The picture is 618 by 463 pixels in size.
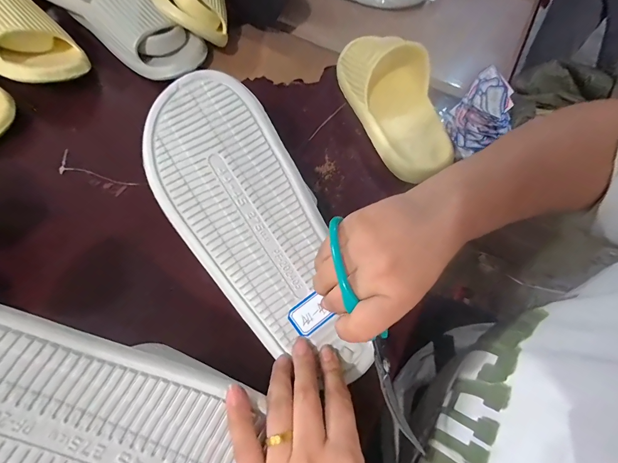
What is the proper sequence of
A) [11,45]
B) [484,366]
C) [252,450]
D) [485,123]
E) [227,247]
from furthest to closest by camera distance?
1. [11,45]
2. [485,123]
3. [227,247]
4. [484,366]
5. [252,450]

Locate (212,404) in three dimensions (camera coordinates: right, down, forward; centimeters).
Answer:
(-6.1, 11.0, 21.1)

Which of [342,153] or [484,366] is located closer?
[484,366]

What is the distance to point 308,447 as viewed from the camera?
19.0 centimetres

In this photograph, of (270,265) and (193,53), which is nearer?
(270,265)

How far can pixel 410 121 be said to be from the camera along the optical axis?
39.8 centimetres

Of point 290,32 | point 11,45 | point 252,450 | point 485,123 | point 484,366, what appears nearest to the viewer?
point 252,450

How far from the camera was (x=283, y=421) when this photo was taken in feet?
0.67

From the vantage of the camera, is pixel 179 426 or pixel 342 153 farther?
pixel 342 153

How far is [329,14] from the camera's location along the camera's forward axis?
538 mm

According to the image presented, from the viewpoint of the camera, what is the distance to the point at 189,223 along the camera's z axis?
0.905 feet

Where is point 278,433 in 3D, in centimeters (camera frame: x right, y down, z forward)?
(-1.8, 12.2, 20.0)

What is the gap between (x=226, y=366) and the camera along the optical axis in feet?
0.85

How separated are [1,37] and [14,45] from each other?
0.01 meters

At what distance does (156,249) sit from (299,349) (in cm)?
17.4

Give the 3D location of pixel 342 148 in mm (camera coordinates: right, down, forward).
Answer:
(40, -100, 393)

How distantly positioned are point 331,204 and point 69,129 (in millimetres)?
321

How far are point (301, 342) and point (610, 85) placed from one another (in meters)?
1.33

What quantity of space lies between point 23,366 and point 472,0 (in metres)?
0.78

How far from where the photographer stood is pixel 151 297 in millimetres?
295

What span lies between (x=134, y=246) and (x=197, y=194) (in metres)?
0.10

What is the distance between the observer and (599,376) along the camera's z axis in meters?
0.17

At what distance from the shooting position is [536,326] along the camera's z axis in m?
0.22
